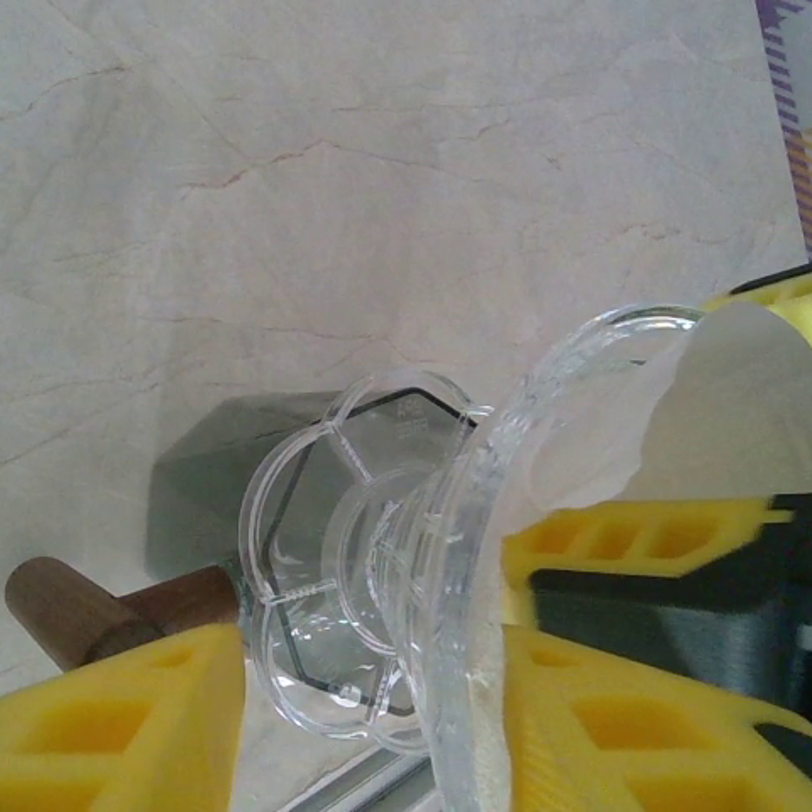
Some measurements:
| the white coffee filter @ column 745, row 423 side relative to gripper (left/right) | Right |
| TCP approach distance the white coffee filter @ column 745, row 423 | 1.3 inches |
